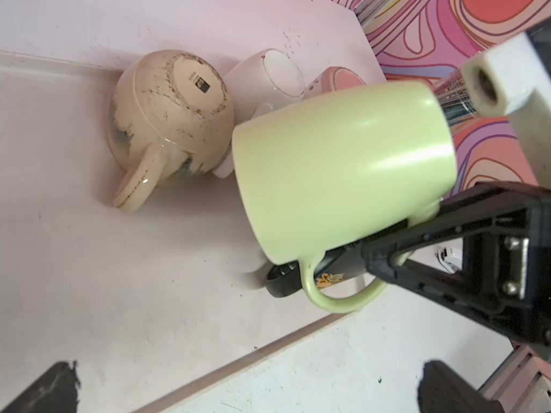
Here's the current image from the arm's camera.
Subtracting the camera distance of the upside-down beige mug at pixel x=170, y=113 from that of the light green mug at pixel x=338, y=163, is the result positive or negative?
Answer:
Negative
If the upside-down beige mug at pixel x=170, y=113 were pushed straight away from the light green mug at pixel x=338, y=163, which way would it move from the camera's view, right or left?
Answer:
Left
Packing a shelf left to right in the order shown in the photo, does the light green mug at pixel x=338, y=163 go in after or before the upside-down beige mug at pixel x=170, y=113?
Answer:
After
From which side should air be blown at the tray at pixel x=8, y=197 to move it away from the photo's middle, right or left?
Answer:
Right
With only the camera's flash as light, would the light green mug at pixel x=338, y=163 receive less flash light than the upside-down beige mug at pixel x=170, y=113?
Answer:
No
